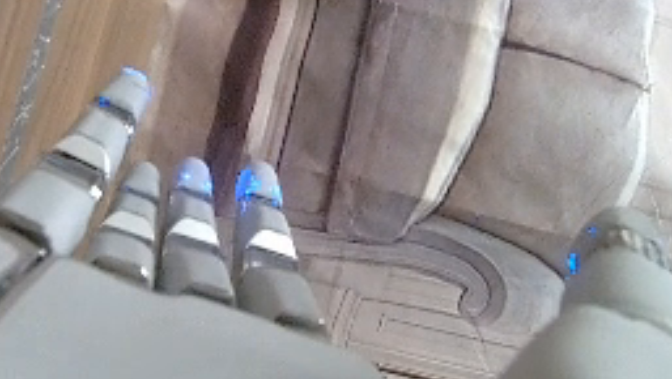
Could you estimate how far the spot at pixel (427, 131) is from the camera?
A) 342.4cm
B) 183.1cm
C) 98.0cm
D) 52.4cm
D)
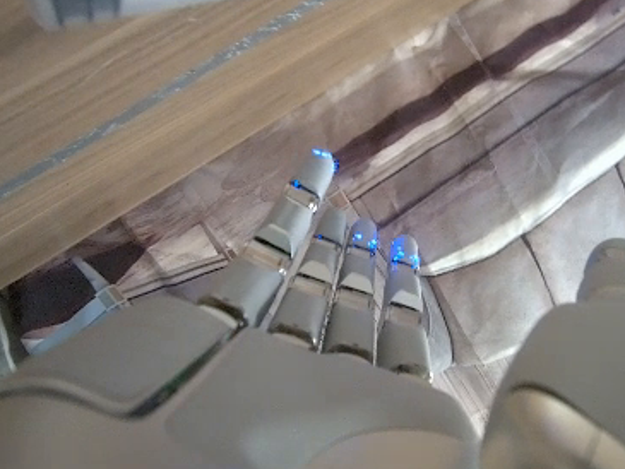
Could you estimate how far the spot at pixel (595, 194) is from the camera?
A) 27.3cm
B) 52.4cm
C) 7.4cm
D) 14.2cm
B)
